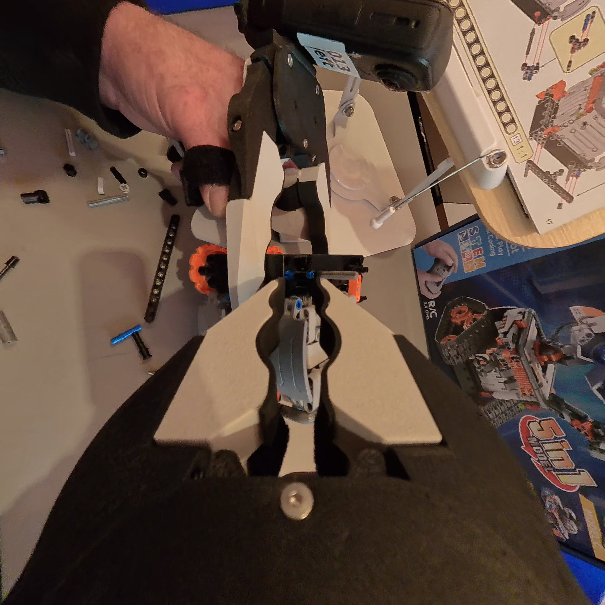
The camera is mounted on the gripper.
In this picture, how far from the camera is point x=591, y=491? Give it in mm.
around 226 mm
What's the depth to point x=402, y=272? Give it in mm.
around 376 mm
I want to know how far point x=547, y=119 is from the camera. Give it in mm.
around 185 mm
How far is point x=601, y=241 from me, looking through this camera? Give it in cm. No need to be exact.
around 22 cm
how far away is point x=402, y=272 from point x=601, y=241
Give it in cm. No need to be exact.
around 18 cm
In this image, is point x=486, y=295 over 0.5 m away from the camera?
no
